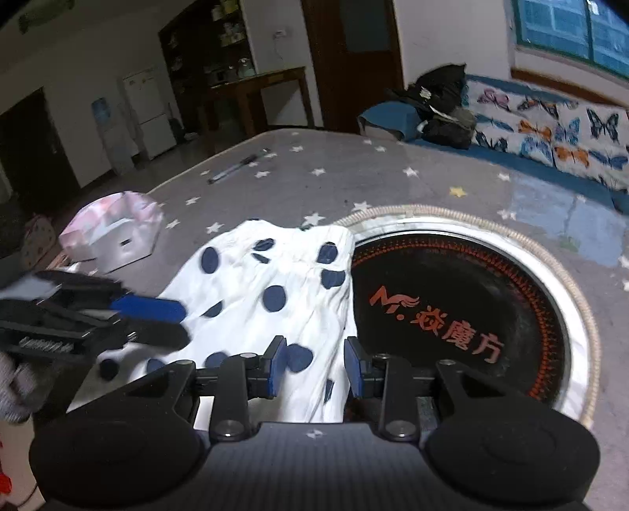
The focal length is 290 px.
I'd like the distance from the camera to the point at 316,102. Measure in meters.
2.492 meters.

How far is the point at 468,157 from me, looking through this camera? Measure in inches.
16.5 inches.

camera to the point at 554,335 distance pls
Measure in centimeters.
17.3 centimeters.

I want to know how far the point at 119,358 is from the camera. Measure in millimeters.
180 millimeters.

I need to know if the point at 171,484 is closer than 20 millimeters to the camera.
Nope.

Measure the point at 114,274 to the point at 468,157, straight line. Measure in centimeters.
57.2 centimeters.

